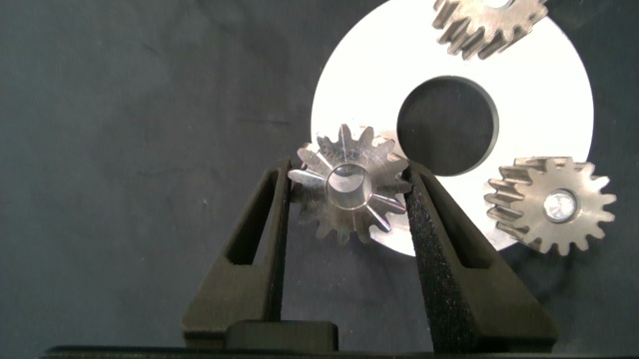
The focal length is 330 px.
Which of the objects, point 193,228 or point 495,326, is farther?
point 193,228

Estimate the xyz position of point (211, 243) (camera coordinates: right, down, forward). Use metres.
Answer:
(-0.062, 0.037, 0.186)

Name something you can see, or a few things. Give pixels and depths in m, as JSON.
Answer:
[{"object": "white disc", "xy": [349, 90], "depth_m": 0.164}]

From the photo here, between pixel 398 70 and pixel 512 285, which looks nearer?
pixel 512 285

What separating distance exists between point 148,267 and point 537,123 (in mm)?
226

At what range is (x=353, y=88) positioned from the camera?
0.164m

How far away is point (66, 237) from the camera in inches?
7.62

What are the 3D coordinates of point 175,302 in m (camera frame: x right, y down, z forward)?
(-0.085, 0.073, 0.191)

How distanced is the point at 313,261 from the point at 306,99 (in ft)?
0.295

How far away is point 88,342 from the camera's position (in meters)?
0.198

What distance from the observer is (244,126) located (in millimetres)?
178

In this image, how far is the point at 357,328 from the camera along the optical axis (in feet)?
0.602

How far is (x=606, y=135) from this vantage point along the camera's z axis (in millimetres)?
163

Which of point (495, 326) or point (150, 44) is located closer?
point (495, 326)

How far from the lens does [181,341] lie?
19.2 cm

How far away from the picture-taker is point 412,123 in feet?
0.555

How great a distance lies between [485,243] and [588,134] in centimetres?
12.3

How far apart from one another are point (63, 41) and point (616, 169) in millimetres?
309
